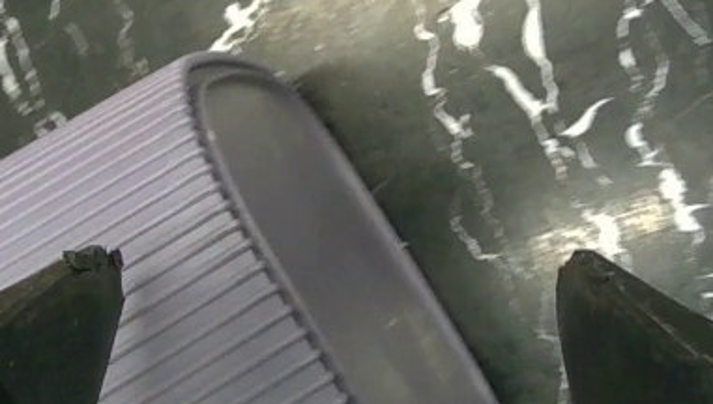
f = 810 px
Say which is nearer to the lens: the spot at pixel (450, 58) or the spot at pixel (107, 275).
The spot at pixel (107, 275)
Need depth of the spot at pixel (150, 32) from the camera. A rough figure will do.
14 inches
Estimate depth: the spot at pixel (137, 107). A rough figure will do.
7 inches
